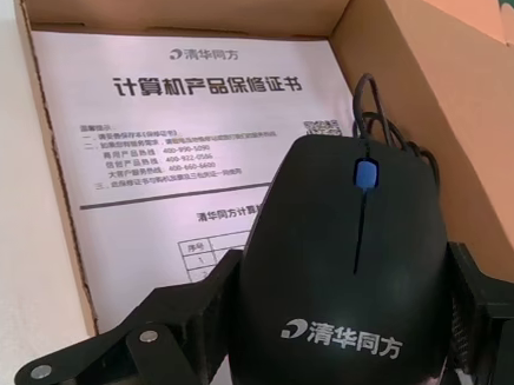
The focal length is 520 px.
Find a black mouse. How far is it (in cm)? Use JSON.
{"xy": [342, 326], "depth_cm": 12.3}
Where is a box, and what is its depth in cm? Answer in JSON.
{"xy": [417, 26], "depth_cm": 28.5}
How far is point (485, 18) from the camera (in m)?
0.346
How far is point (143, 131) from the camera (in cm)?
24.4
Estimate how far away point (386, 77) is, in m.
0.288
